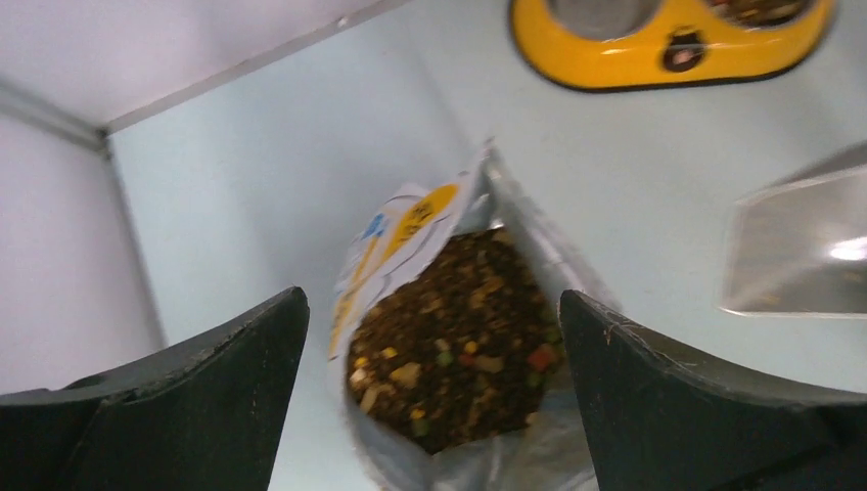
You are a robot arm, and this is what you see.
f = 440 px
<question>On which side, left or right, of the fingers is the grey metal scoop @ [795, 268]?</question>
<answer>From what I can see, right.</answer>
